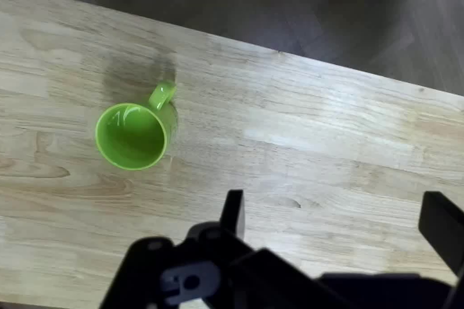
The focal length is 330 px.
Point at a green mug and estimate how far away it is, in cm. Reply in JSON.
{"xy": [136, 126], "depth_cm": 48.8}
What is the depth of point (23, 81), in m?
0.463
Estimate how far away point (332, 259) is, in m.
0.610
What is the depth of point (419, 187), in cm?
57.5
